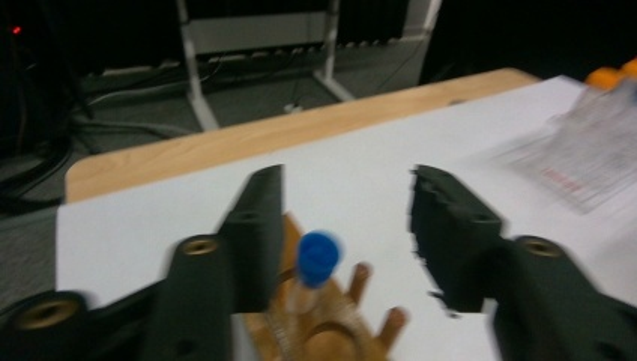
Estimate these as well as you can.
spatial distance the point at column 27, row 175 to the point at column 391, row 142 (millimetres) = 1331
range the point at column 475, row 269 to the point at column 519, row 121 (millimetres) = 483
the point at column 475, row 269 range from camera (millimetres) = 75
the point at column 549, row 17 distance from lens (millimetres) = 1052
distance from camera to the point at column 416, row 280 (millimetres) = 255
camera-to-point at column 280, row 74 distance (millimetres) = 2014
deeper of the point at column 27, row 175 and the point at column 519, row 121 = point at column 27, row 175
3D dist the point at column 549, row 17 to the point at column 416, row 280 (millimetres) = 1209
